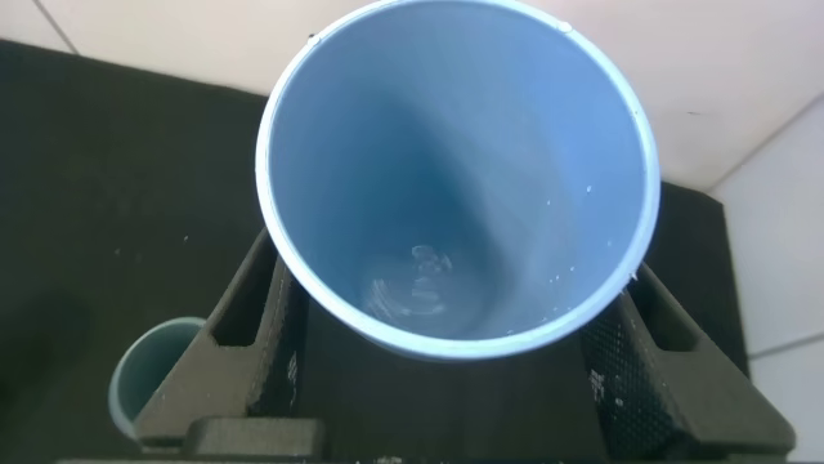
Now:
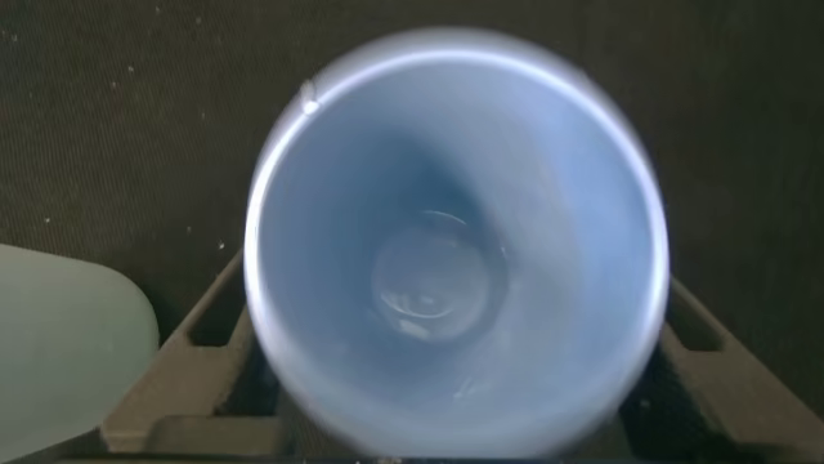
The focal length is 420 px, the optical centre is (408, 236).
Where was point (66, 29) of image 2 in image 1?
[213, 236]
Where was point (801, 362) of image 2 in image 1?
[572, 397]
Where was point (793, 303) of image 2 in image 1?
[568, 369]
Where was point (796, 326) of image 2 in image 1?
[569, 380]
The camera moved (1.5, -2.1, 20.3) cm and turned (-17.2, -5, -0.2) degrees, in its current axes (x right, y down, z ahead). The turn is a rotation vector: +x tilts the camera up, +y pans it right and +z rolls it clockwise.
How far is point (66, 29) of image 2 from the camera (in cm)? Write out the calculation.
In image 1: (213, 236)
Lens distortion: small
Without the rotation = (213, 236) rotated by (17.2, 5, 0.2) degrees = (249, 108)
Shift in x = 249 - 66 = 183 px
Pixels from centre = 249 - 408 = -159 px
Depth = (focal length · move right - pixels from centre · move ahead) / shift = (420 · 1.5 - (-159) · 20.3) / 183 = (630 - (-3227.7)) / 183 = 3857.7 / 183 = 21.1 cm
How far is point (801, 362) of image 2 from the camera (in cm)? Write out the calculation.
In image 1: (572, 397)
Lens distortion: small
Without the rotation = (572, 397) rotated by (17.2, 5, 0.2) degrees = (603, 268)
Shift in x = 603 - 801 = -198 px
Pixels from centre = 603 - 408 = 195 px
Depth = (focal length · move right - pixels from centre · move ahead) / shift = (420 · 1.5 - 195 · 20.3) / (-198) = (630 - 3958.5) / (-198) = -3328.5 / (-198) = 16.8 cm
